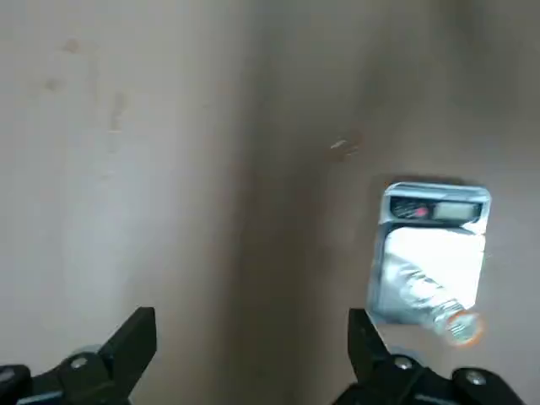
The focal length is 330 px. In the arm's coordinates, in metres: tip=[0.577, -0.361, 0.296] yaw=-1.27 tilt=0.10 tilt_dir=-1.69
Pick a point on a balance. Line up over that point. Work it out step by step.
Balance: pixel (434, 221)
Spot straight below the gripper: (249, 208)
Gap right in the picture ≈ 0.255 m
Gap up in the picture ≈ -0.019 m
Picture right, in the arm's axes = (cos(yaw), sin(yaw)) = (cos(-1.27), sin(-1.27)) = (0.296, -0.955)
Picture up, in the arm's axes = (-sin(yaw), cos(yaw)) = (0.955, 0.296)
Move = gap right · picture right + gap up · picture up = 0.255 · (0.296, -0.955) + (-0.019) · (0.955, 0.296) = (0.057, -0.249) m
Target = tip + move = (0.577, -0.361) + (0.057, -0.249) = (0.634, -0.610) m
Distance to move = √(0.057² + (-0.249)²) = 0.255 m
Lined up before the move (within 0.02 m)? 0.255 ≥ 0.02, so no
